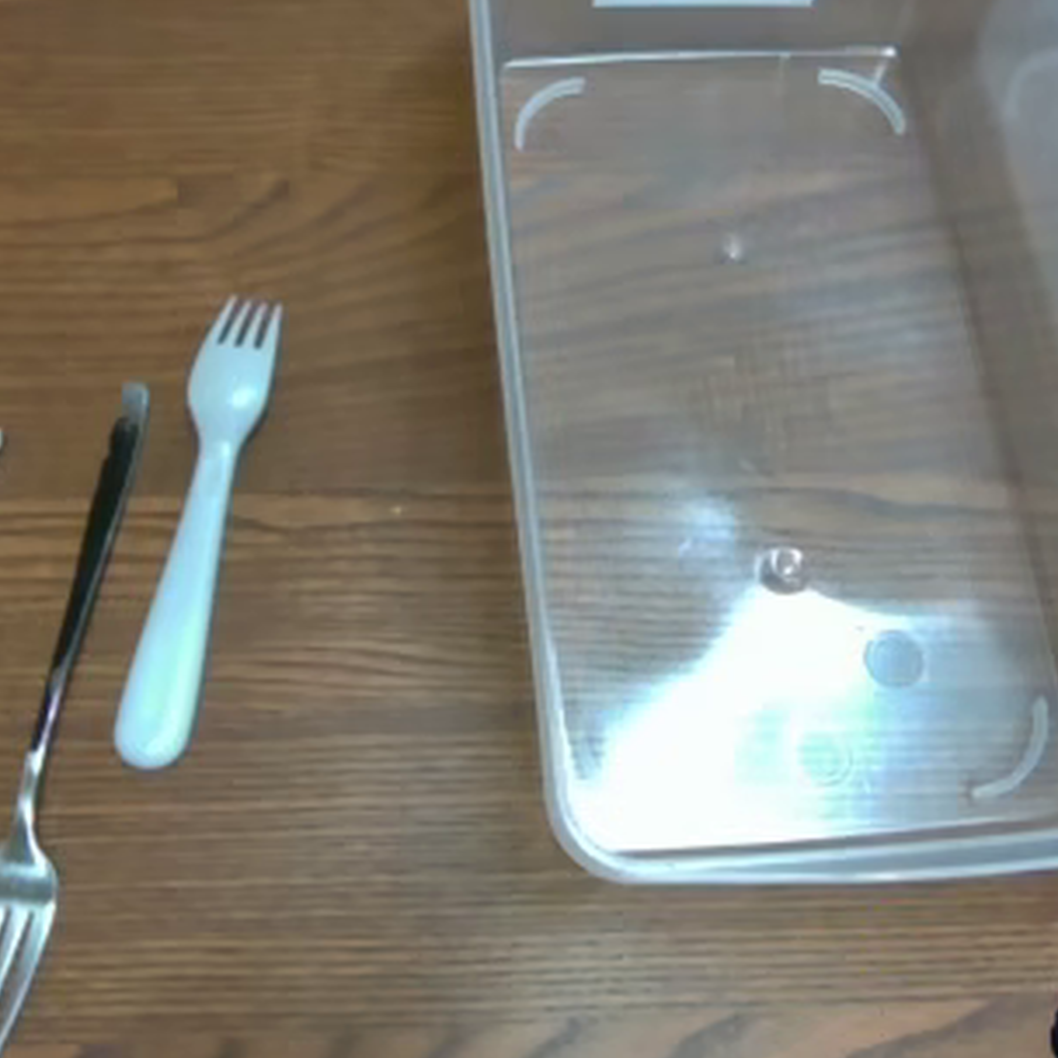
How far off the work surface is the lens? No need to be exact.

The camera is at 13 inches.

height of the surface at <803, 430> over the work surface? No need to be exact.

Its height is 0 inches.

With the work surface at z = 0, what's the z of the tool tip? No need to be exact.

The drop is 9 inches.

